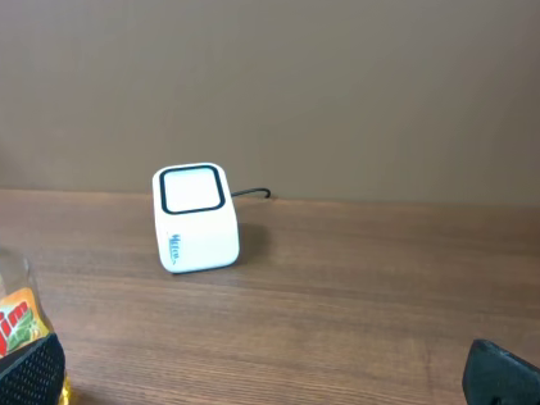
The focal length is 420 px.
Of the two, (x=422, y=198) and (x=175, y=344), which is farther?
(x=422, y=198)

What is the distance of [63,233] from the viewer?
571 millimetres

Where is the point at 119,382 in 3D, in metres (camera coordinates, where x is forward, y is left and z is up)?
(0.333, 0.122, -0.146)

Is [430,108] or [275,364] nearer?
[275,364]

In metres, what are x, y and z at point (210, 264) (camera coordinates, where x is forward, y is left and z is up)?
(0.478, 0.068, -0.072)

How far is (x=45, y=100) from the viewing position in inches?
25.53

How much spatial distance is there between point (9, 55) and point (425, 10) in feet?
1.963

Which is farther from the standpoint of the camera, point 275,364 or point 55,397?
point 275,364

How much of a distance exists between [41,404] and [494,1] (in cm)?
59.4

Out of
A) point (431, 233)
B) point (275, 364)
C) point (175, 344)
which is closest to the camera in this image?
point (275, 364)

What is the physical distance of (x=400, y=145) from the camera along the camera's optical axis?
23.35 inches

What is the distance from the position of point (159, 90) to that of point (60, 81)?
0.160m

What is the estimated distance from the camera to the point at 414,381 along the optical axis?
0.328 meters

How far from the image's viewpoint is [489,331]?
0.378 m

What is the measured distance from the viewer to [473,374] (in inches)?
3.59

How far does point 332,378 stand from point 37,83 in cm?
60.7

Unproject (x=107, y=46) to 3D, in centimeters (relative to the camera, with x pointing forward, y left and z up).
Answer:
(59.7, 23.5, 22.5)

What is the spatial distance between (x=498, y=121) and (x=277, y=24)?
32.1 cm

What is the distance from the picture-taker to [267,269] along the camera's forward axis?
47.9 cm

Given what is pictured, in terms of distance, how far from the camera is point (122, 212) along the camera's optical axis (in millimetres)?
631

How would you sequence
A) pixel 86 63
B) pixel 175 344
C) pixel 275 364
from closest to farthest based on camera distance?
pixel 275 364 < pixel 175 344 < pixel 86 63

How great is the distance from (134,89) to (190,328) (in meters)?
0.389

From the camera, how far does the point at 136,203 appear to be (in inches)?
25.96
